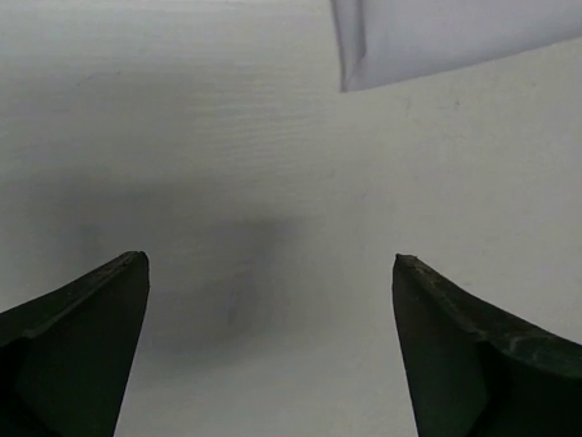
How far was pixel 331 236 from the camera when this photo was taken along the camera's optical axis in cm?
23.0

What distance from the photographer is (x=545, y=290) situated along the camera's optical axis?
0.284 meters

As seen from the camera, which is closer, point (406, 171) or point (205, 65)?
point (205, 65)

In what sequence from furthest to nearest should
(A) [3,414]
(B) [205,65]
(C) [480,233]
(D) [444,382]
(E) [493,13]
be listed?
(C) [480,233], (E) [493,13], (B) [205,65], (D) [444,382], (A) [3,414]

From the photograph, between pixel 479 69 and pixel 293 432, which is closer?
pixel 479 69

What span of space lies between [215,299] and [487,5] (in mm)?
173

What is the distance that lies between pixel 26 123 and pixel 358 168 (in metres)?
0.133

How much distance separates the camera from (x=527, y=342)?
0.269ft

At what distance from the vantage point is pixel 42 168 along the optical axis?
184 mm

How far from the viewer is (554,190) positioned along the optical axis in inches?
10.18

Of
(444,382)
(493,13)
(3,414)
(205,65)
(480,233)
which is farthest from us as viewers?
(480,233)

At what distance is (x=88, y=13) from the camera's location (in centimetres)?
16.9

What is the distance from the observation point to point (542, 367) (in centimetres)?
6.7

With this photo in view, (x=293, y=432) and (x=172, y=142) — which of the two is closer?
(x=172, y=142)

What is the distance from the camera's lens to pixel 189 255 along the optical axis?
21.4 cm

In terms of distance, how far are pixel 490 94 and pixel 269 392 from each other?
178mm

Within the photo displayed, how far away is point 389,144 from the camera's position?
0.221 meters

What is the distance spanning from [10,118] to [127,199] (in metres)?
0.050

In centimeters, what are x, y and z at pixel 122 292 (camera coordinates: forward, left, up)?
(12.7, 4.3, -1.9)

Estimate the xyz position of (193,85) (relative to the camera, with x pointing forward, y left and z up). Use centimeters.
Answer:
(18.8, 3.7, 5.0)

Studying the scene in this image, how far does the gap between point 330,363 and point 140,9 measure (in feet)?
0.606

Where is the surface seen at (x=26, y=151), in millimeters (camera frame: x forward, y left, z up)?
(180, 96, 24)

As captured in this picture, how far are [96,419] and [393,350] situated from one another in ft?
0.610
